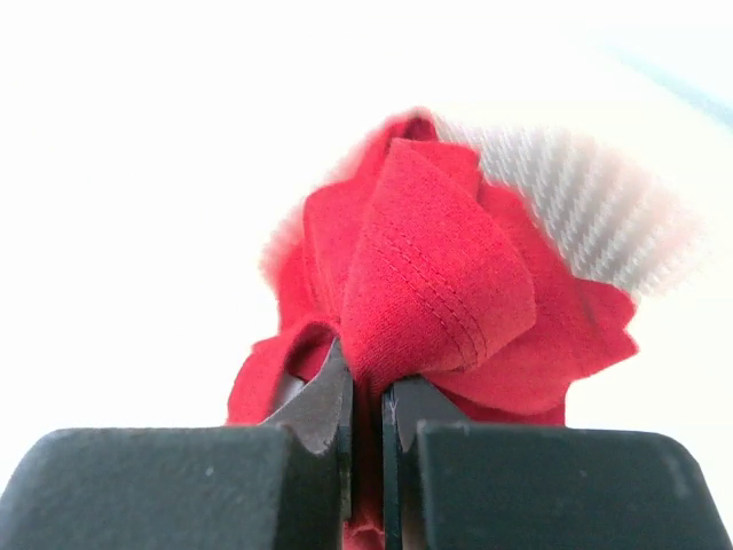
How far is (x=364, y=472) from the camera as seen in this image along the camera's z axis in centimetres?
9.7

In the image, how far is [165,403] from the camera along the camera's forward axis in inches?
12.95

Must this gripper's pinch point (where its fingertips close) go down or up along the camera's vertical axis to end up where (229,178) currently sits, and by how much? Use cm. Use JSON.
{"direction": "up", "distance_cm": 10.5}

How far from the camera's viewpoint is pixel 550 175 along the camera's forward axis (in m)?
0.286

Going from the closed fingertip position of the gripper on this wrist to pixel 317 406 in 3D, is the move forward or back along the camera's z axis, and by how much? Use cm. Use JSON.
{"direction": "back", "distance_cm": 5.9}

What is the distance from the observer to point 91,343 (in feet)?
1.149

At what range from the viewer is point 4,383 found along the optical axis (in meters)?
0.346

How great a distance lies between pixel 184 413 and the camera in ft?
1.059

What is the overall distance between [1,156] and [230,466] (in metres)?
0.536

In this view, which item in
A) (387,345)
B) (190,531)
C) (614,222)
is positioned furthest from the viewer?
(614,222)

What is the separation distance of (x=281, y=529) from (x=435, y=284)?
85 millimetres

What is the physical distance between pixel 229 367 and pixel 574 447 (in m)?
0.317

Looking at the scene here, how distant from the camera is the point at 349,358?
4.32 inches

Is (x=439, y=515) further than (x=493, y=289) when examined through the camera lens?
No

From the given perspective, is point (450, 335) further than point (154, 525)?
Yes

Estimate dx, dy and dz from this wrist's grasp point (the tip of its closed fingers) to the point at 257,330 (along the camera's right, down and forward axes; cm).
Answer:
(-8.1, 1.5, 17.6)

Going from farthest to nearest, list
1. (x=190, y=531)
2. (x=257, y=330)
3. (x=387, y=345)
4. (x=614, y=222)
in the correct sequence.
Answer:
(x=257, y=330) > (x=614, y=222) > (x=387, y=345) > (x=190, y=531)

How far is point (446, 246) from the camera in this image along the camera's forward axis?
12.2 cm

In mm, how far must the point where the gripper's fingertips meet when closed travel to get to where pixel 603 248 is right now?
197

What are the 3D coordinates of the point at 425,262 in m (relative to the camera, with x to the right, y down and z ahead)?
(0.014, -0.004, 0.118)

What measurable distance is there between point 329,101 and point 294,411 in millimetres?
328

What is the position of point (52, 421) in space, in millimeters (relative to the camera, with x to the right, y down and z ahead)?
(-245, 109, 341)

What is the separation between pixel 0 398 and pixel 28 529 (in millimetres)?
408

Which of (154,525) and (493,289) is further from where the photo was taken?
(493,289)

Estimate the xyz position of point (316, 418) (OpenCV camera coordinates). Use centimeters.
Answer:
(-1.0, 2.6, 8.3)

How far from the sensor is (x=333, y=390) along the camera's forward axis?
9.8cm

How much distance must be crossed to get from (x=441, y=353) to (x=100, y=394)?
0.329 meters
